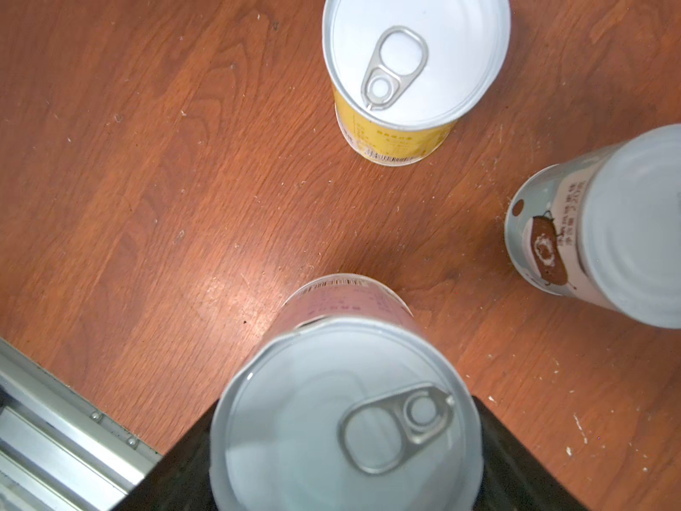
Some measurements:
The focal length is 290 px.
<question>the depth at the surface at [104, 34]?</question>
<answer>18.8cm.</answer>
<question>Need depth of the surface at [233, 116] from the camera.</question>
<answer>18.4cm.</answer>
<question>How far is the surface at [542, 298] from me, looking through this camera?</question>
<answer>17.6cm.</answer>
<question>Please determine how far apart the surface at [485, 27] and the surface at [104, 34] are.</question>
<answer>23.2cm.</answer>
